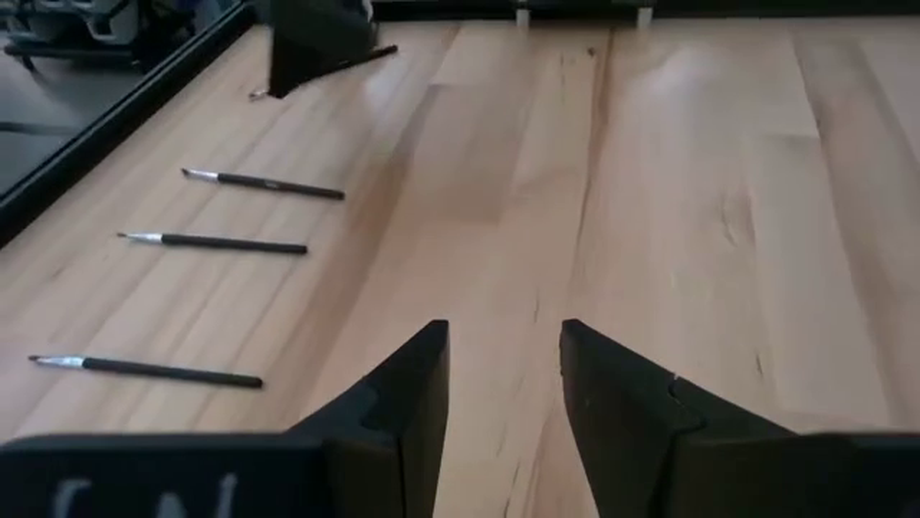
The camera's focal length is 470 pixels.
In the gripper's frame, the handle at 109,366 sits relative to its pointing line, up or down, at 8.0 centimeters down.
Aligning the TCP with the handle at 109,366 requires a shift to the left.
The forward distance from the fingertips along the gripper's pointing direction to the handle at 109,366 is 11.5 centimeters.
